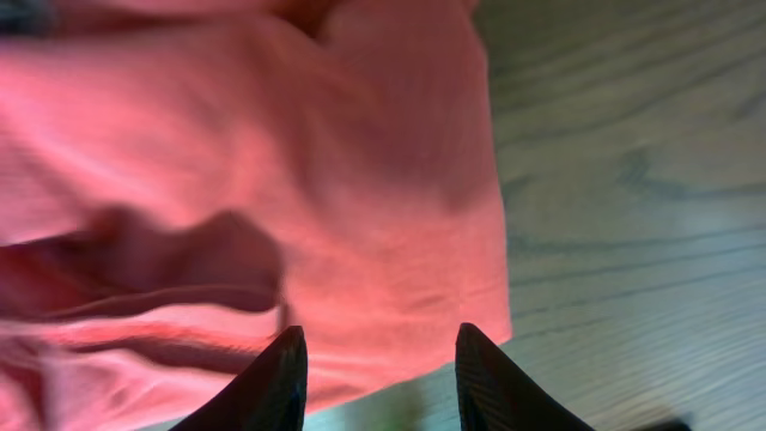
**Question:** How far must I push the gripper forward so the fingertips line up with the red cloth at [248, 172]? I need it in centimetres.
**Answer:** 6.8

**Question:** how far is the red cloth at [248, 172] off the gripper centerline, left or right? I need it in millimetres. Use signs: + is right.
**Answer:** -50

